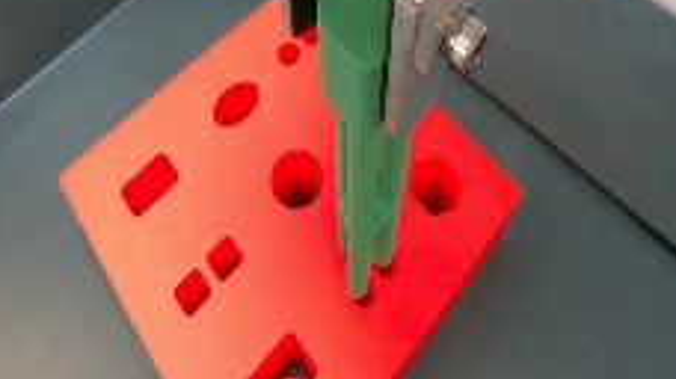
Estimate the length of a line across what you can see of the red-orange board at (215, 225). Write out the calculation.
Actual size ≈ 23.9 cm
Opposite edges: (99, 143), (408, 363)
Size in pixels = √((408 - 99)² + (363 - 143)²) = 379 px
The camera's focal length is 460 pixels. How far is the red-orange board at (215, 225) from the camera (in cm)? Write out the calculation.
Distance = focal length × actual size / size in pixels = 460 × 23.9 / 379 = 29.0 cm
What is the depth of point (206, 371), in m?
0.264
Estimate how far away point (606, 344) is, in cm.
32.0
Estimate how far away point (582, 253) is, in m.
0.350
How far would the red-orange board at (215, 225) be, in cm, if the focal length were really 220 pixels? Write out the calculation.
Distance = focal length × actual size / size in pixels = 220 × 23.9 / 379 = 13.9 cm
